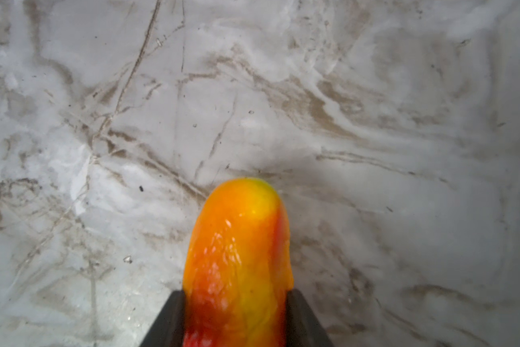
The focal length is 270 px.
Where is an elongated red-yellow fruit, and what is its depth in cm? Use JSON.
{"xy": [237, 278], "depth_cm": 8.1}
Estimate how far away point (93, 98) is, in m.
0.15
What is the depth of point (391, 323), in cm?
10.8
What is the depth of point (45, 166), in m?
0.15
